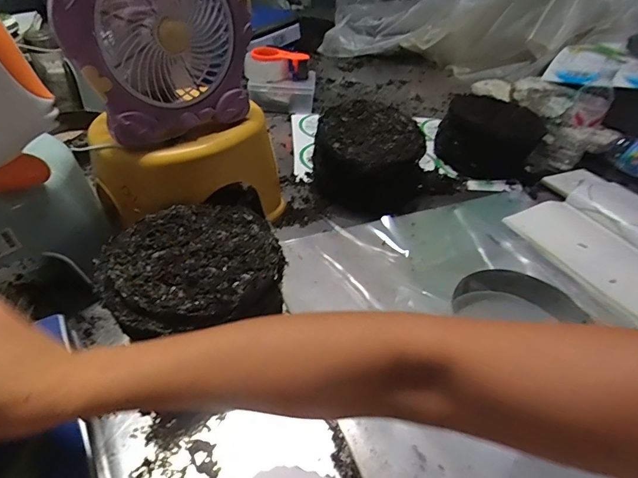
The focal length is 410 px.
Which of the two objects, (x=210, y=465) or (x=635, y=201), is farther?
(x=635, y=201)

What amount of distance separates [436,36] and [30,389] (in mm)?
1763

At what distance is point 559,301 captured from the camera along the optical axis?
625 mm

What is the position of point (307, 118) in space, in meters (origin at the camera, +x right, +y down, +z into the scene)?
(-0.033, -0.327, 1.115)

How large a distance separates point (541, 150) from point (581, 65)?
1.544 ft

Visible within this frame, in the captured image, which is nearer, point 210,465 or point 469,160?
point 210,465

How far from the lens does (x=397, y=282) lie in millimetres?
610

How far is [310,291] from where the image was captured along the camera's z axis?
635 mm

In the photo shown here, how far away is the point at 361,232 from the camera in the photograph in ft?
2.454

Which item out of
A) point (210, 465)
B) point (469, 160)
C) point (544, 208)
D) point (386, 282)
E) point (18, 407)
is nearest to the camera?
point (18, 407)

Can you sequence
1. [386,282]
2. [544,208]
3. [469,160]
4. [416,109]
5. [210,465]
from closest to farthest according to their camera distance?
1. [210,465]
2. [386,282]
3. [544,208]
4. [469,160]
5. [416,109]

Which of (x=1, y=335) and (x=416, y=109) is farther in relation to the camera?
(x=416, y=109)

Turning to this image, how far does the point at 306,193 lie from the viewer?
0.841m

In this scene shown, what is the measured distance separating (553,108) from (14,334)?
1.243 meters

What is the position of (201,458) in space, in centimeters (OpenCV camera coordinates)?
(-13.0, 24.2, 44.7)

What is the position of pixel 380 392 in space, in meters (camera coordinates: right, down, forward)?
(0.039, 0.099, 0.270)

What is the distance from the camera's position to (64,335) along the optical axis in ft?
1.372

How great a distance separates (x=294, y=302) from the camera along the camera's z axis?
0.616 meters

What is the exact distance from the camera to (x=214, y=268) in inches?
18.92

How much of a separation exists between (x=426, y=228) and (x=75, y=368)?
25.03 inches

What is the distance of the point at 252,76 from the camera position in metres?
1.159

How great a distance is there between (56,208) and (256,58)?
79.8cm

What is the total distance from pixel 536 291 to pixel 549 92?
0.774 meters
